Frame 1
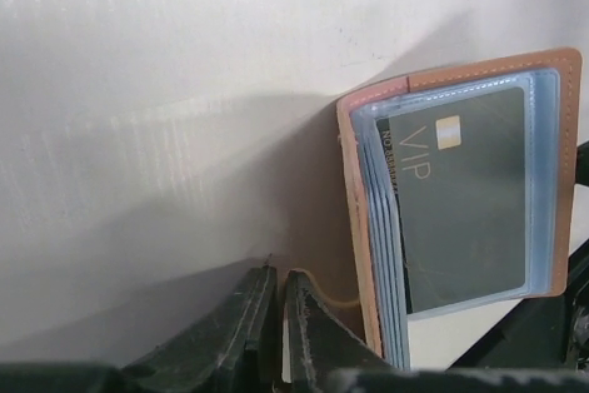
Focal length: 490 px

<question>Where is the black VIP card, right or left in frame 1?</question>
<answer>Right.</answer>
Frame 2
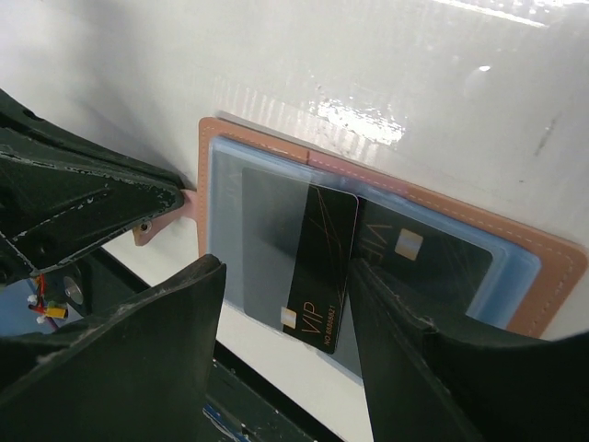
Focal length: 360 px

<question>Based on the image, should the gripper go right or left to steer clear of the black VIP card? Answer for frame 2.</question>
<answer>Left.</answer>
